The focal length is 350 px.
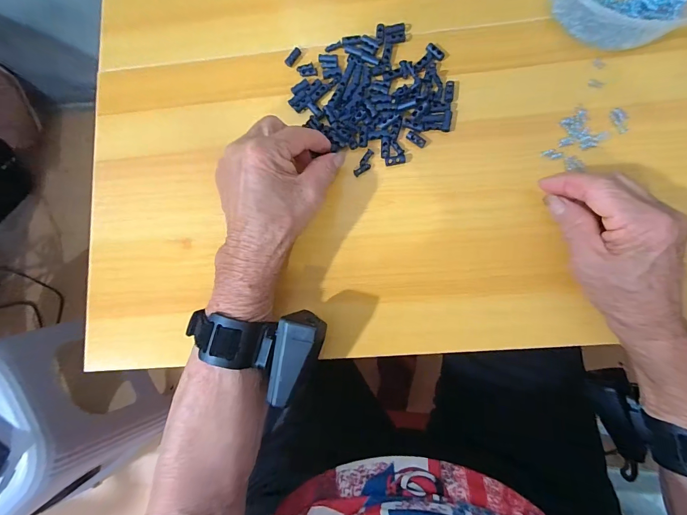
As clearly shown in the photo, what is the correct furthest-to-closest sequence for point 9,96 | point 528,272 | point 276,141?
point 9,96 > point 528,272 > point 276,141

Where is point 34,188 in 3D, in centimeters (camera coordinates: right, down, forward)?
(-79.4, -17.9, 87.5)

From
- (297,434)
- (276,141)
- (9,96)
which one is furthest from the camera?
(9,96)

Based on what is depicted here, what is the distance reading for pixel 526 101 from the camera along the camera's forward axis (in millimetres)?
300

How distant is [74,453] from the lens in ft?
1.810

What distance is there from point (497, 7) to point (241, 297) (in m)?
0.347

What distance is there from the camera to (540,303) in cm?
29.1

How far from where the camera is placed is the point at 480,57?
0.307m

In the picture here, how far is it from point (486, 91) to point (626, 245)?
171mm

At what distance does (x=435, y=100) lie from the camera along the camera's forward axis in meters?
0.303

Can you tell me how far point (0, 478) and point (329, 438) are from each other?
474 millimetres

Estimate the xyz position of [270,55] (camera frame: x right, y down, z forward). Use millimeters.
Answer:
(-72, -197, 325)

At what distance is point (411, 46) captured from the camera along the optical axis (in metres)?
0.312

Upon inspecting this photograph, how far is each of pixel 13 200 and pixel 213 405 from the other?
0.979 m

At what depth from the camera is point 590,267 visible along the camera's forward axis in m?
0.246

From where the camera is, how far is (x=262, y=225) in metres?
0.247

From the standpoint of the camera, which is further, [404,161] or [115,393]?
[115,393]

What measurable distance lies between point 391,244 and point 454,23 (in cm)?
22.0

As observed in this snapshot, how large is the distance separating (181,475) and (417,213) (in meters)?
0.268

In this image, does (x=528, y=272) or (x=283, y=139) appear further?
(x=528, y=272)

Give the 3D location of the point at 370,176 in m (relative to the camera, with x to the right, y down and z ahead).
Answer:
(0.025, -0.074, 0.309)

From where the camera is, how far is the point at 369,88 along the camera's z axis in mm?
310

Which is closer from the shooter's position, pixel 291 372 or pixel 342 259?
pixel 291 372
